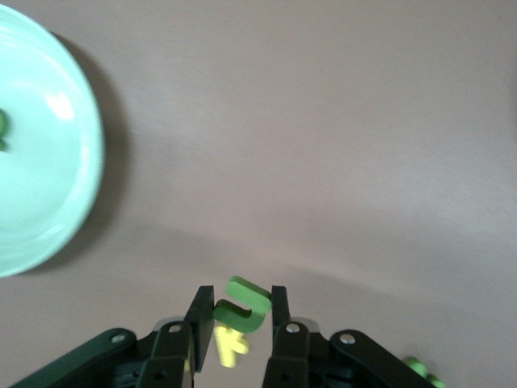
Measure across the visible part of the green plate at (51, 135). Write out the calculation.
True size ≈ 15.2 cm
Edges: (51, 35), (51, 255)
Apparent size = 255 - 35 = 220 px
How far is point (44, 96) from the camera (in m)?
0.237
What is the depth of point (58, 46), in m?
0.210
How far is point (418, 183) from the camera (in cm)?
23.2
